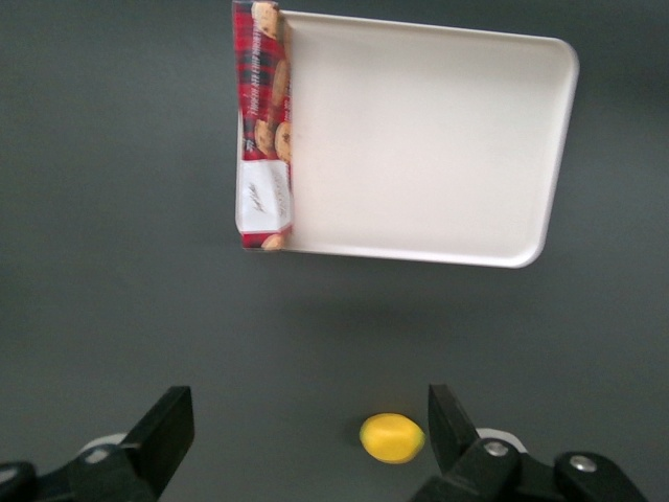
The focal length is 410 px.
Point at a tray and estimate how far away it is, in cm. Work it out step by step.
Location: (418, 136)
Opposite edges: (291, 131), (561, 158)
Size in pixels = √((561 − 291)² + (158 − 131)²) = 271 px
True size ≈ 32.3 cm
Distance = focal length × true size / size in pixels = 410 × 32.3 / 271 = 48.9 cm
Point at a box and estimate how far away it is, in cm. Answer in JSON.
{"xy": [263, 126], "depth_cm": 40.5}
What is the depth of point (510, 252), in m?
0.51
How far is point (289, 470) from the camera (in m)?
0.59
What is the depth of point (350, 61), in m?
0.46
